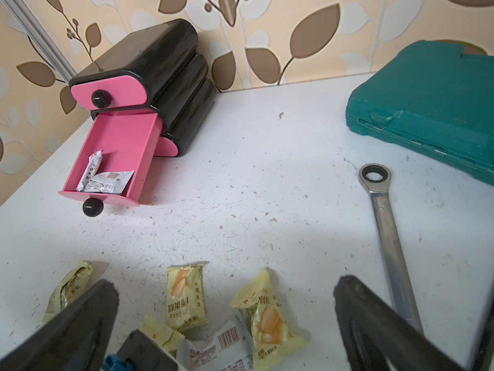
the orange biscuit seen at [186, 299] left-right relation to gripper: left
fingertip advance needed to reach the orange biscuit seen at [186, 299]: 4.3 in
